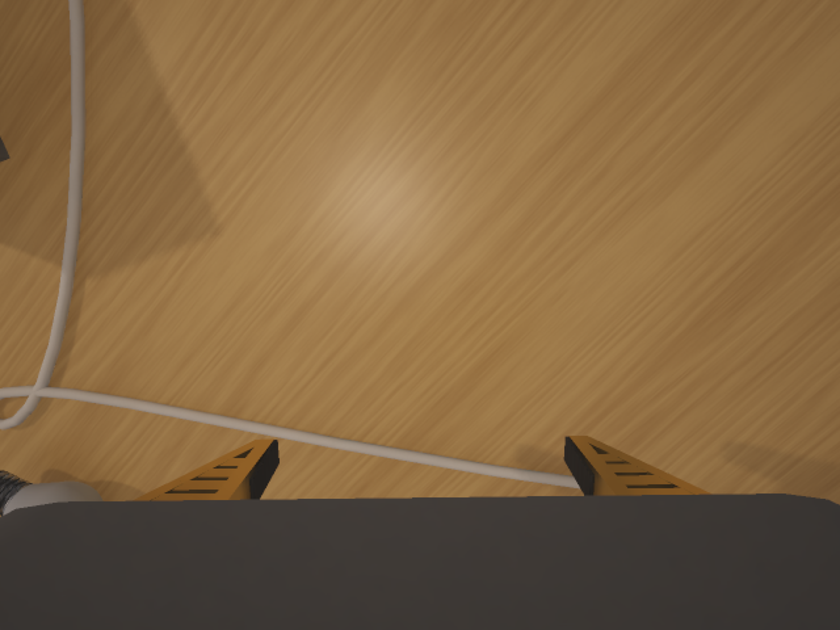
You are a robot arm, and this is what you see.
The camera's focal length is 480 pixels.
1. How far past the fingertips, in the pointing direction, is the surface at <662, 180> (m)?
0.044
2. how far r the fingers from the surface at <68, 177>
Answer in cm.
13.9
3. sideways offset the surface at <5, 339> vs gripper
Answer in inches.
left: 5.5
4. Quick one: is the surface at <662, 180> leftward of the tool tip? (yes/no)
No
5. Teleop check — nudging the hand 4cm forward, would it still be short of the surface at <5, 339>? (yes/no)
Yes
